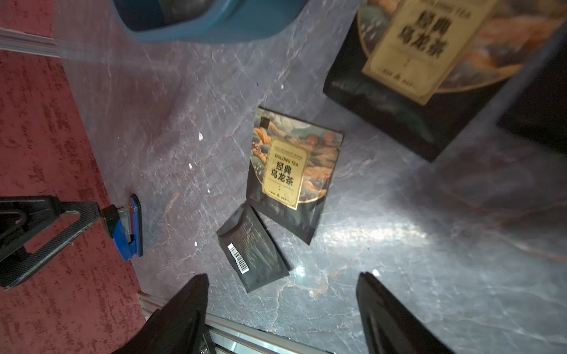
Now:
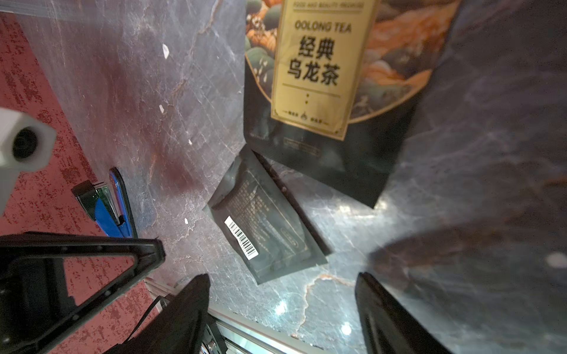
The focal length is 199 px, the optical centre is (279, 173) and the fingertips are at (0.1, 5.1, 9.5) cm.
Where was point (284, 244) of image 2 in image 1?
[265, 263]
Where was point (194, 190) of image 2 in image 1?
[206, 222]
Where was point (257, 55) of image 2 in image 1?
[256, 160]
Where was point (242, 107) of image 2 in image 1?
[246, 180]
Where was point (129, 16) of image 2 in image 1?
[177, 109]
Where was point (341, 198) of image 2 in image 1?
[296, 238]
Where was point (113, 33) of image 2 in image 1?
[161, 112]
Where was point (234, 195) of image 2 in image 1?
[236, 230]
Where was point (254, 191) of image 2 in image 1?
[249, 229]
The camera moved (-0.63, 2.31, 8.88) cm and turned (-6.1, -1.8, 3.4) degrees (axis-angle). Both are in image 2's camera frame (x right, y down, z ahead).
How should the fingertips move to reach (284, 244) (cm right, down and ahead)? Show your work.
Match in image 1: (265, 263)
Lens distortion: small
Without the rotation = (265, 263) rotated by (6.1, 1.8, -3.4) degrees = (276, 239)
Disparity in x = 276 - 284 = -8 px, too small to triangulate
Estimated depth ≈ 13.2 cm
Right of the camera ≈ 0.3 cm
Down from the camera ≈ 4.4 cm
From the fingertips = (right, down, depth) - fingertips = (0.3, 4.4, 13.2) - (0.1, 5.1, 9.5) = (0.2, -0.7, 3.7) cm
Would the fingertips close on that exact spot? no
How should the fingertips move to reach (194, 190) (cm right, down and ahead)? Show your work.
Match in image 1: (206, 222)
Lens distortion: small
Without the rotation = (206, 222) rotated by (6.1, 1.8, -3.4) degrees = (217, 204)
Disparity in x = 217 - 194 = 23 px
Pixels from centre = 217 - 279 = -62 px
Depth = (focal length · move right - pixels from centre · move ahead) / disparity = (199 · (-0.63) - (-62) · 8.88) / 23 = (-125.37 - (-550.56)) / 23 = 425.19 / 23 = 18.5 cm
Right of the camera = (x - centre x) · depth / focal length = (194 - 279) · 18.5 / 199 = -7.9 cm
Down from the camera = (y - centre y) · depth / focal length = (190 - 173) · 18.5 / 199 = 1.6 cm
From the fingertips = (right, down, depth) - fingertips = (-7.9, 1.6, 18.5) - (0.1, 5.1, 9.5) = (-8.0, -3.5, 9.0) cm
Would the fingertips close on that exact spot? no
